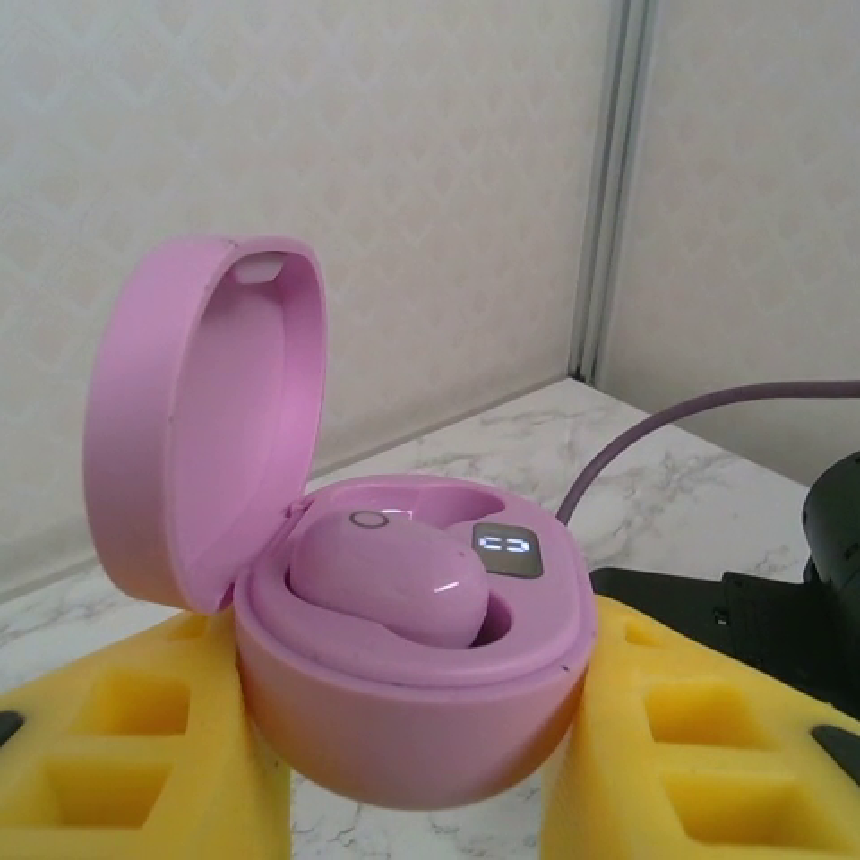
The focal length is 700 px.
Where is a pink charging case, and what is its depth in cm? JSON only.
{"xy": [206, 389], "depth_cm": 8.5}
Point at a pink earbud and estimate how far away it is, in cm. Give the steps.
Location: (395, 572)
Edges: (299, 538), (486, 607)
Span in the image = √((486 - 299)² + (607 - 538)²) = 199 px
True span ≈ 2.1 cm
Depth = focal length × true span / span in the image = 700 × 2.1 / 199 = 7.4 cm
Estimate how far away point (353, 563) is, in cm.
7.0
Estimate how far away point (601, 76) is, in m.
0.76
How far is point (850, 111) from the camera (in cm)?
62.8
